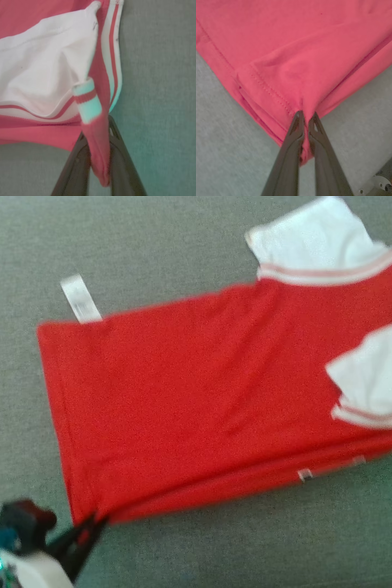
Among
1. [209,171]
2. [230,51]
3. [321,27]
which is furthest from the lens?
[321,27]

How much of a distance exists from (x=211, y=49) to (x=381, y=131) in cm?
20.5

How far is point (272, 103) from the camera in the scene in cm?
11.9

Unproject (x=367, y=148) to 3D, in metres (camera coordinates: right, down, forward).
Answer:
(0.084, 0.058, 0.143)

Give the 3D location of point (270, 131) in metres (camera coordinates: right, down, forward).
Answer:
(-0.021, 0.030, 0.121)

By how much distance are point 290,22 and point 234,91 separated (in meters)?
0.10

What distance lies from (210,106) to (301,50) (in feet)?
0.33

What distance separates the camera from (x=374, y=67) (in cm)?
14.4

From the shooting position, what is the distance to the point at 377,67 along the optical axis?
145 millimetres

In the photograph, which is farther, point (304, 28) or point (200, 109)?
point (304, 28)

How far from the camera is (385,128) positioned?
0.15 meters

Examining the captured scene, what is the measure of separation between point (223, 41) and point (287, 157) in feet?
0.42

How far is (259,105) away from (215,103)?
0.04 m

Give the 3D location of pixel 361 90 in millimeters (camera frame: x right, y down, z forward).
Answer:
(80, -9, 152)

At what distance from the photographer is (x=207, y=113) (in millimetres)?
121

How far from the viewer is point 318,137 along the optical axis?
0.08m

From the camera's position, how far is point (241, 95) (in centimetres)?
12.5

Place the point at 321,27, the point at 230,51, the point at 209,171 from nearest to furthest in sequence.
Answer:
the point at 209,171
the point at 230,51
the point at 321,27

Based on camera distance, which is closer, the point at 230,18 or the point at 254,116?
the point at 254,116

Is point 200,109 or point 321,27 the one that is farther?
point 321,27

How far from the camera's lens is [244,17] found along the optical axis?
0.478 feet

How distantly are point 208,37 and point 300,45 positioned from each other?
0.09 metres

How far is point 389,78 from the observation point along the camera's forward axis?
163 mm
